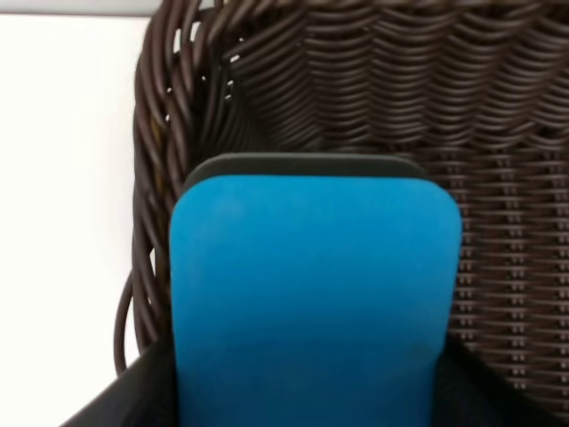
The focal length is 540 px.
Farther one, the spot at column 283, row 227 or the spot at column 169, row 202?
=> spot at column 169, row 202
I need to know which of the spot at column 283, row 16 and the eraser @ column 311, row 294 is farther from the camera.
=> spot at column 283, row 16
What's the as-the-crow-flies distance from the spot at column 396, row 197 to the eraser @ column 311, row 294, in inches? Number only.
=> 0.9
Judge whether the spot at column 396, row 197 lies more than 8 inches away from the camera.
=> No.
